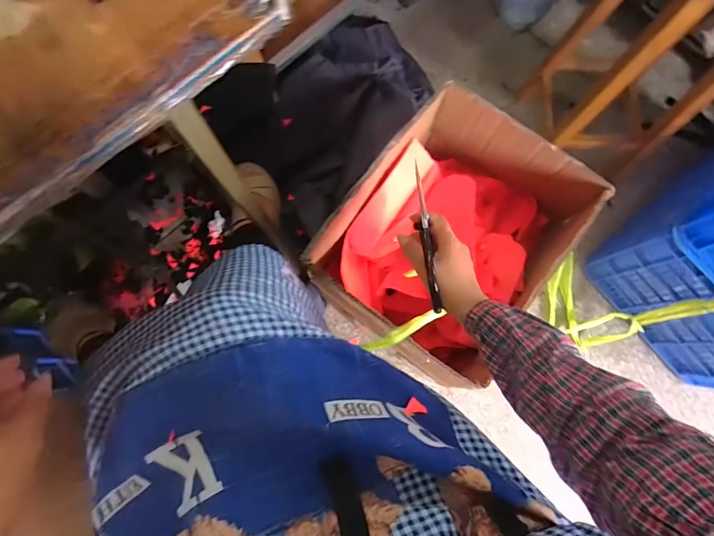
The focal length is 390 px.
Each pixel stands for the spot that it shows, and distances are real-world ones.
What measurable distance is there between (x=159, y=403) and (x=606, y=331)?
998 millimetres

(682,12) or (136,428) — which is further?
(682,12)

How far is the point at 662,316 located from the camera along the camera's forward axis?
32.69 inches

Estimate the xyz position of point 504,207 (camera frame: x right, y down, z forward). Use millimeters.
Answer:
(292, -120, 779)

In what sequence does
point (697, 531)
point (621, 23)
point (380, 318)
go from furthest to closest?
point (621, 23), point (380, 318), point (697, 531)

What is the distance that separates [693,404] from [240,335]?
1.11 meters

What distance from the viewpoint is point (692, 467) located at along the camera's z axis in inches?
10.50

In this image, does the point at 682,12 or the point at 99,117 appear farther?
the point at 682,12

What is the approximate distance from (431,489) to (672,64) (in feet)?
4.41

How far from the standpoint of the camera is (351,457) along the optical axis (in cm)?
35.3

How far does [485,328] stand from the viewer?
423 mm

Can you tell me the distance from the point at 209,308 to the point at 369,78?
90.5 centimetres

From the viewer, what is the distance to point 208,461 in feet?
1.14

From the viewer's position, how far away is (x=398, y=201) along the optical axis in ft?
2.27

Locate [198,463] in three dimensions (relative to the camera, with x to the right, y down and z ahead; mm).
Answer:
(-139, 172, 345)

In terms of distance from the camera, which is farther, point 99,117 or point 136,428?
point 136,428

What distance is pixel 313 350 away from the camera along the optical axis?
370 millimetres

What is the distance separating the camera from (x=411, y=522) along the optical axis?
1.013 feet

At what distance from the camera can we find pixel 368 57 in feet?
3.50

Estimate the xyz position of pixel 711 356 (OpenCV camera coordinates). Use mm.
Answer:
(747, 186, 828)

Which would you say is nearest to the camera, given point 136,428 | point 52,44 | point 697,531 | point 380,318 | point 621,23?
point 697,531

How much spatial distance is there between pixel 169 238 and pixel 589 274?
1081 mm

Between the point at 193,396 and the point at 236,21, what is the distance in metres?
0.30
